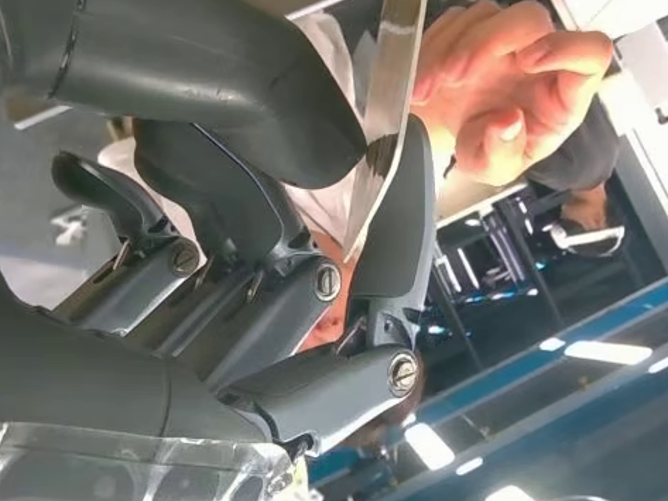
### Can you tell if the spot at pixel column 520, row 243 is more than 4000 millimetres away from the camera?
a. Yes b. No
a.

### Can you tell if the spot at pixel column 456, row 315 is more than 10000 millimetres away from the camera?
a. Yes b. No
b.

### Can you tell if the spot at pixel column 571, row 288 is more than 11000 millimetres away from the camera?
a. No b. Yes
a.

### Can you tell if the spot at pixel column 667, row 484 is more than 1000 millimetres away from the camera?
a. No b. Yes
b.

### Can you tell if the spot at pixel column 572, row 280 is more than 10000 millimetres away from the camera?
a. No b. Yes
a.

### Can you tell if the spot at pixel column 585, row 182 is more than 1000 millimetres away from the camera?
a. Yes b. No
a.

